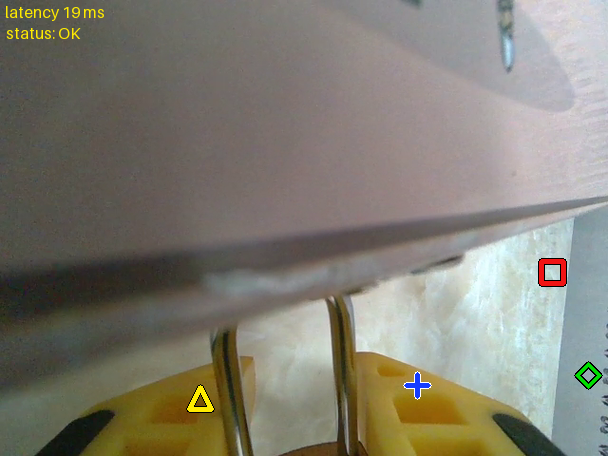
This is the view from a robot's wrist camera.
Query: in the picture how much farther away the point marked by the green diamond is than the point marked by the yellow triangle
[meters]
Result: 0.421 metres
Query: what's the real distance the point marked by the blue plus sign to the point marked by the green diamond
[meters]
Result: 0.580 metres
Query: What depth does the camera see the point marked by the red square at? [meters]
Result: 0.427 metres
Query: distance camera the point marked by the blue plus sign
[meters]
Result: 0.072 metres
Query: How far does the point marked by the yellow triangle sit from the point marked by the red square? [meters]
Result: 0.474 metres
